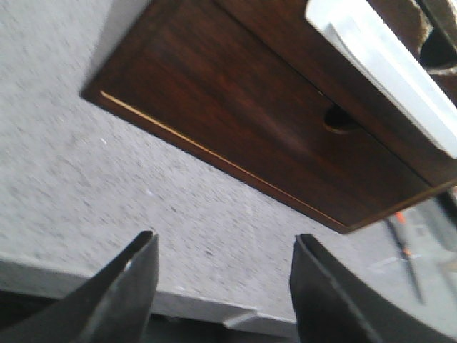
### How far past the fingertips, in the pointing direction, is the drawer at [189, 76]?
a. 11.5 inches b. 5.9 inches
b. 5.9 inches

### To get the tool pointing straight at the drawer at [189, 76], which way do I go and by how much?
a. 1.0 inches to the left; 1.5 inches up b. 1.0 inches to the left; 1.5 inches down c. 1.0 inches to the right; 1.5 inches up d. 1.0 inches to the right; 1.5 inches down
a. 1.0 inches to the left; 1.5 inches up

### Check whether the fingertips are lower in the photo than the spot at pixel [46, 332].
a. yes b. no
b. no

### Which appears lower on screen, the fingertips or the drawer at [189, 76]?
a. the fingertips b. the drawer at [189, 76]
a. the fingertips

